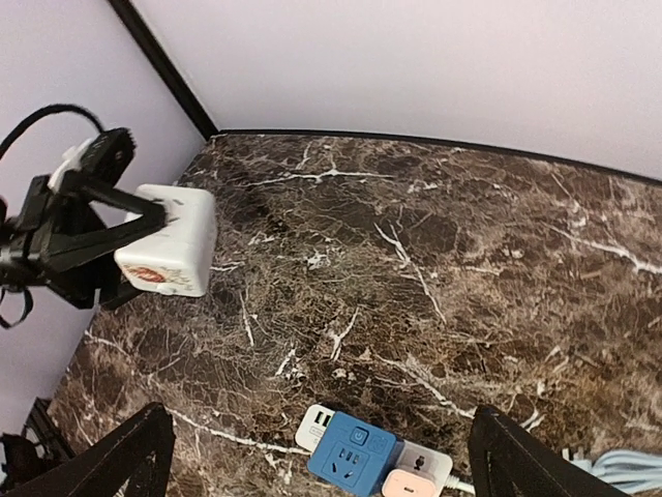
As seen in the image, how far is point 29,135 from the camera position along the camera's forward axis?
45.0 cm

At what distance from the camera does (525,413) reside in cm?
29.4

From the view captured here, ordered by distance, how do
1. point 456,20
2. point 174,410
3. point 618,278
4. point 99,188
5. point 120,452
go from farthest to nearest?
1. point 174,410
2. point 456,20
3. point 618,278
4. point 99,188
5. point 120,452

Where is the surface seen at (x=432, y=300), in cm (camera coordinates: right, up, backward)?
(13.0, -6.0, -39.7)

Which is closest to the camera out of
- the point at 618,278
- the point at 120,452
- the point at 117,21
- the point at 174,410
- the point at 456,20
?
the point at 120,452

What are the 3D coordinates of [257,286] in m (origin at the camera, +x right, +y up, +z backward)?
(-0.090, -0.052, -0.492)

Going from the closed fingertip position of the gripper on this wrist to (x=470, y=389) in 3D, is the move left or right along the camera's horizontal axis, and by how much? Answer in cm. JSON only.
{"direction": "right", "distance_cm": 15.5}

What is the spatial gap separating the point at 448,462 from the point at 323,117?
57.6 centimetres

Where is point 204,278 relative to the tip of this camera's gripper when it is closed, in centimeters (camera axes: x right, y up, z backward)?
(-7.5, 3.4, -12.4)

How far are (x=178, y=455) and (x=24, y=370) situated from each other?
1.349ft

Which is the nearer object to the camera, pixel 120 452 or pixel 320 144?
pixel 120 452

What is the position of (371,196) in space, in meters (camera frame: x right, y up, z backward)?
(0.074, 0.077, -0.510)

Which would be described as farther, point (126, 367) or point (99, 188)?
point (126, 367)

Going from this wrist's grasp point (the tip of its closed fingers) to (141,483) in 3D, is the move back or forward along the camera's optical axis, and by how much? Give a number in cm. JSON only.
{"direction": "back", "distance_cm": 1.8}

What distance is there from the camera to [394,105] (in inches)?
20.98

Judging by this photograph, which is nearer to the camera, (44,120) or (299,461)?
(299,461)

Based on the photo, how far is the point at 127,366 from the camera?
490 mm

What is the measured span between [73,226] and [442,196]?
0.434 meters

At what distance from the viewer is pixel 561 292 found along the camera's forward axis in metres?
0.344

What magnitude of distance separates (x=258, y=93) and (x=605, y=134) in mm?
608

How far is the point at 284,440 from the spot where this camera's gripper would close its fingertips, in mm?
318

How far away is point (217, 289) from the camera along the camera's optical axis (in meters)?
0.512

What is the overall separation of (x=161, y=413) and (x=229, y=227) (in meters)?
0.504

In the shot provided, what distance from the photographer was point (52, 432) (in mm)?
462

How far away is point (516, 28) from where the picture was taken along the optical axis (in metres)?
0.332

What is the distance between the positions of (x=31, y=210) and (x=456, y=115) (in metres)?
0.538

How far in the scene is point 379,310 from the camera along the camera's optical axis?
0.414 meters
